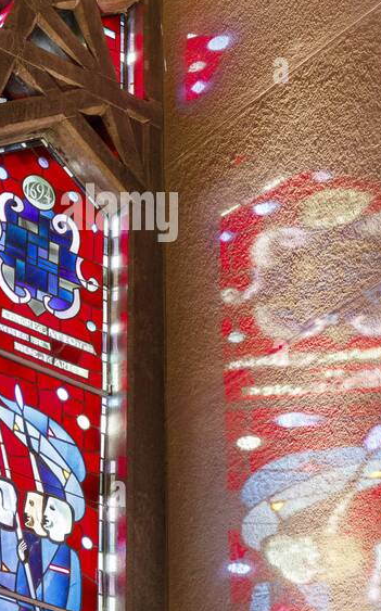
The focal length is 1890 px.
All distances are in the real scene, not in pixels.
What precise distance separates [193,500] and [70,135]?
153cm

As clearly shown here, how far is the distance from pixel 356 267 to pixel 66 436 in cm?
119

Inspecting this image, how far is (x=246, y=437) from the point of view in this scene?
21.6 feet

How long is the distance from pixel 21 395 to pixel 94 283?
27.5 inches

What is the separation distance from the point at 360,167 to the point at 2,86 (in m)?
1.40

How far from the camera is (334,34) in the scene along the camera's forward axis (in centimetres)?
692

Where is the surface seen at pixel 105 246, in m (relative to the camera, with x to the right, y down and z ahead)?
(-0.33, -0.23, 7.27)

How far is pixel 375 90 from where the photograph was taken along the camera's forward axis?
6.67 meters

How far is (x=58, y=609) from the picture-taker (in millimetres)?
6320

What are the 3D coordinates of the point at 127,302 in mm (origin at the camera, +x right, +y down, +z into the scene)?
(-236, -12, 7084)

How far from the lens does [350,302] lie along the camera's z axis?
21.1 ft

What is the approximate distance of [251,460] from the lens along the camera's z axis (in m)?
6.54

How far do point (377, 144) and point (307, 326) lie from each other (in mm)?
674

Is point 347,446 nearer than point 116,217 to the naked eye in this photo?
Yes

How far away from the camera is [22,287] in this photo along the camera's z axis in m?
6.81

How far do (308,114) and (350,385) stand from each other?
1.14 meters

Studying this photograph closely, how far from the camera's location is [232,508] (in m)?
6.50

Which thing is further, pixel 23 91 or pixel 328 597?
pixel 23 91

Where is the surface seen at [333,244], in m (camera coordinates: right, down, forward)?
(0.50, -0.21, 6.58)

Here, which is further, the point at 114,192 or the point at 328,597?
the point at 114,192

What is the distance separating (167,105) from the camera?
7.58 metres
